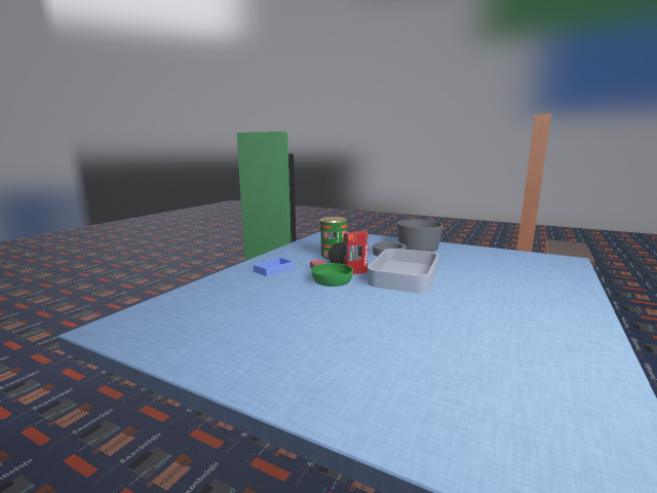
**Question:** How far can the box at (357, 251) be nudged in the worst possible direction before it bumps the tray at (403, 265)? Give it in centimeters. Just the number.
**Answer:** 2.0

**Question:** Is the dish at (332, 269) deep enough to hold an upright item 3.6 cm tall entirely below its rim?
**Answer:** nope

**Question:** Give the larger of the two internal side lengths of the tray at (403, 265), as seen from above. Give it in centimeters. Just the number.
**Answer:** 19.0

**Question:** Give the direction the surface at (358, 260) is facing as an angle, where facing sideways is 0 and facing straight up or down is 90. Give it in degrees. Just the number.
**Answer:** 0

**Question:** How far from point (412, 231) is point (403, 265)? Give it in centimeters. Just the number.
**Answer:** 16.1

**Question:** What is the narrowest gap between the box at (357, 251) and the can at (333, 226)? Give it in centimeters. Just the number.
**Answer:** 10.6

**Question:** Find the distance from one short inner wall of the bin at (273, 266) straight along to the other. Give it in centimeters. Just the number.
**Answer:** 8.3

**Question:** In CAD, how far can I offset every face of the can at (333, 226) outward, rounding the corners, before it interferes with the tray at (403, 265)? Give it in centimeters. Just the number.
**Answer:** 11.7

